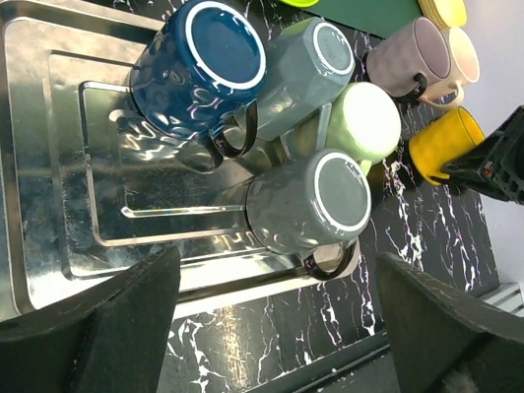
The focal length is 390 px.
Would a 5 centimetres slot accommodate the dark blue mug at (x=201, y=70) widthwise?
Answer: No.
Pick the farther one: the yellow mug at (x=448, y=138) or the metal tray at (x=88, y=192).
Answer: The yellow mug.
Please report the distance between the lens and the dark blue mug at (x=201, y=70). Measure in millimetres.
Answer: Around 268 millimetres.
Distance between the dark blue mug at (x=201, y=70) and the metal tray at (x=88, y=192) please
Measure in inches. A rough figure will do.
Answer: Around 5 inches.
